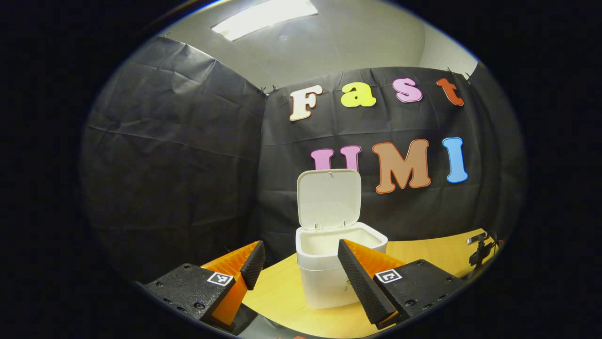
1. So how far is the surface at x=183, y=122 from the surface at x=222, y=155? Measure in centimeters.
Roughly 30.7 cm in a straight line.
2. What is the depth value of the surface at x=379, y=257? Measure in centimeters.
Somewhere near 8.9 cm.
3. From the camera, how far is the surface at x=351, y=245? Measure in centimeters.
I'd estimate 12.1 cm.
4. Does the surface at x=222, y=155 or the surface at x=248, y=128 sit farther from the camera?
The surface at x=248, y=128 is farther.
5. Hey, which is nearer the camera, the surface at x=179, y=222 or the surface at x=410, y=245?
Looks like the surface at x=179, y=222.
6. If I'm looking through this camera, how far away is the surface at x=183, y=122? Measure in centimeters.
Somewhere near 47.3 cm.
